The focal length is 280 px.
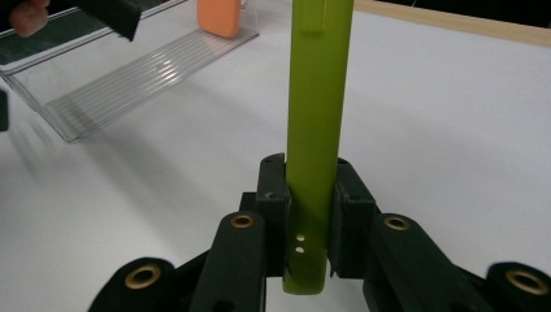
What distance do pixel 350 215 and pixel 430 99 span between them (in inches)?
7.97

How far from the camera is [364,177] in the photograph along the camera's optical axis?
7.49 inches

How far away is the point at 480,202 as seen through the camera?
0.17 meters

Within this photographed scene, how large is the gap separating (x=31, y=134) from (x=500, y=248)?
38.5 cm

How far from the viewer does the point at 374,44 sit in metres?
0.30

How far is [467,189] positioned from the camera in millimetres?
174

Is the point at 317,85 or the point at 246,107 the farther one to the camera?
the point at 246,107

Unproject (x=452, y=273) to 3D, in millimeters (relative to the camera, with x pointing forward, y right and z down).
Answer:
(52, 33, 22)

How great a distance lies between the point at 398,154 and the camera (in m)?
0.20

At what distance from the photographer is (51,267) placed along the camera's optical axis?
0.17 m

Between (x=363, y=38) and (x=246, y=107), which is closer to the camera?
(x=246, y=107)

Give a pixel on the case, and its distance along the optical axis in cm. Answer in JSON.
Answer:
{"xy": [316, 122], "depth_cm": 7.9}

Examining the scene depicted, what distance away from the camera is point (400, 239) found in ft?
0.21

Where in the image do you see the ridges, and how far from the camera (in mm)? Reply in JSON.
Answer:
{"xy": [139, 72], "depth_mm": 329}

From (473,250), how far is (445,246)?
0.01 meters

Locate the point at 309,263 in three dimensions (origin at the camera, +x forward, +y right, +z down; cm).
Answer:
(9.0, 1.1, 3.4)

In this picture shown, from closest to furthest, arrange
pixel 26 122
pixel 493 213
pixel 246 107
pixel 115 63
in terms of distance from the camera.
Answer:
pixel 493 213 < pixel 246 107 < pixel 26 122 < pixel 115 63

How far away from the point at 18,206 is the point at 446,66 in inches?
14.85

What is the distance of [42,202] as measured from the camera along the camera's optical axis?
0.696ft
